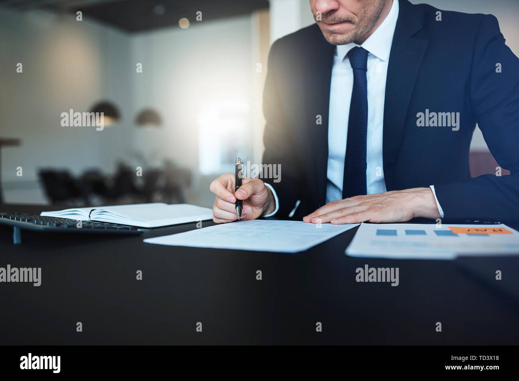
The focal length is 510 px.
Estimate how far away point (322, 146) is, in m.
1.17
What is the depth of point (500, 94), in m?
1.01
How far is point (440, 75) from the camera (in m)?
1.08
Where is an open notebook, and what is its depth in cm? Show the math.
Position in the image: (138, 213)
Opposite edges: (41, 215), (211, 213)
Size in pixels = √((211 - 41)² + (215 - 213)²) = 170 px
Physical size ≈ 30.8 cm
Distance from the camera = focal length × physical size / size in pixels = 510 × 30.8 / 170 = 92.4 cm
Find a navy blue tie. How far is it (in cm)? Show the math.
Position in the image: (357, 127)
Opposite edges: (353, 196), (360, 48)
Size in pixels = √((360 - 353)² + (196 - 48)²) = 148 px
Physical size ≈ 31.9 cm
Distance from the camera = focal length × physical size / size in pixels = 510 × 31.9 / 148 = 109.9 cm
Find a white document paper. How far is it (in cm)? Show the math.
Position in the image: (256, 235)
Opposite edges: (143, 240), (357, 224)
Size in pixels = √((357 - 143)² + (240 - 224)²) = 215 px
Physical size ≈ 31.7 cm
Distance from the camera = focal length × physical size / size in pixels = 510 × 31.7 / 215 = 75.2 cm
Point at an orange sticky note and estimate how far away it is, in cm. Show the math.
Position in the image: (479, 230)
Opposite edges: (449, 228), (513, 233)
Size in pixels = √((513 - 449)² + (233 - 228)²) = 64 px
Physical size ≈ 9.1 cm
Distance from the camera = focal length × physical size / size in pixels = 510 × 9.1 / 64 = 72.5 cm
